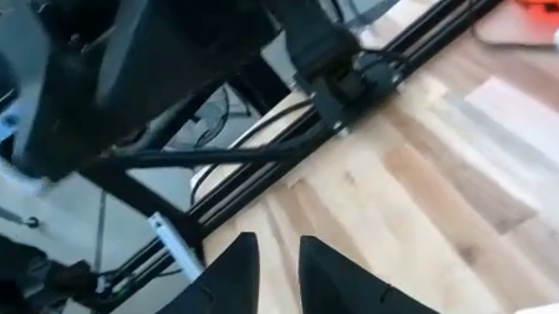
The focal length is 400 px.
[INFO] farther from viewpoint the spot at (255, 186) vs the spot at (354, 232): the spot at (255, 186)
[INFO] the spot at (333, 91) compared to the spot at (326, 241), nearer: the spot at (326, 241)
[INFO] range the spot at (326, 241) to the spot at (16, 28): 47.4cm
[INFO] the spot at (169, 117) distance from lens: 95.3cm
